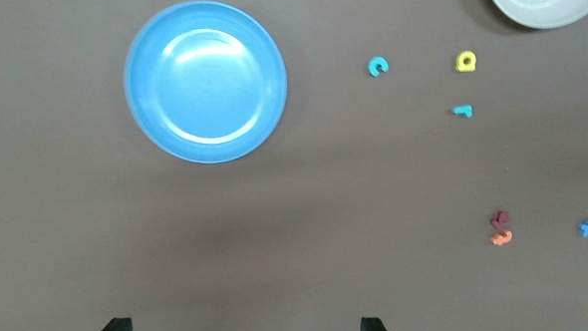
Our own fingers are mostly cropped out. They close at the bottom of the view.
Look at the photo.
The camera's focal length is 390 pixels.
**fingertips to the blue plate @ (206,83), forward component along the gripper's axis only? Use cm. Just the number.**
34.8

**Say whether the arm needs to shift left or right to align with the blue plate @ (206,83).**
left

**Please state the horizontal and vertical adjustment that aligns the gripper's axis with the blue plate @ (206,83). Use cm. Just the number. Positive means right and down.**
-7.4, -15.7

